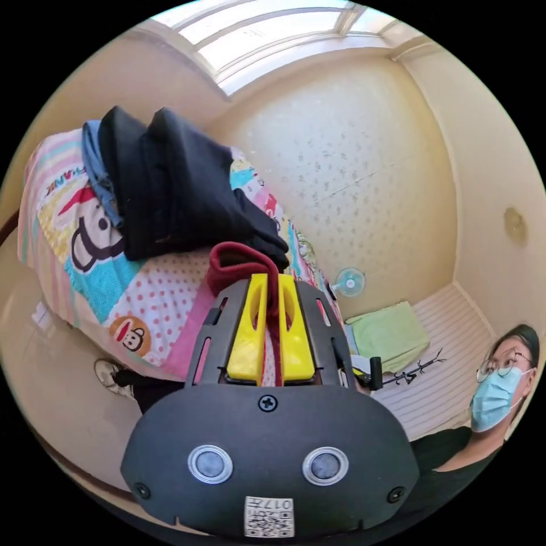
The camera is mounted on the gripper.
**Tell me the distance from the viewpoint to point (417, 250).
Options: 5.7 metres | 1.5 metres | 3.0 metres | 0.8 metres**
1.5 metres

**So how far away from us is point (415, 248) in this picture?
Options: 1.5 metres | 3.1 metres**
1.5 metres

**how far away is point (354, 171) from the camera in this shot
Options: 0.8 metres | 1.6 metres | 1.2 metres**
1.2 metres

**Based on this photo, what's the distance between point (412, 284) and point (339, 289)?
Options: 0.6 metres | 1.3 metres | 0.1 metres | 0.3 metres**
1.3 metres

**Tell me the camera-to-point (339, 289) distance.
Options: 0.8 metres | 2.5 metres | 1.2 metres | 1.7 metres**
1.7 metres

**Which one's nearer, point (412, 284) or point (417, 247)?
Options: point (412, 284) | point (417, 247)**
point (417, 247)

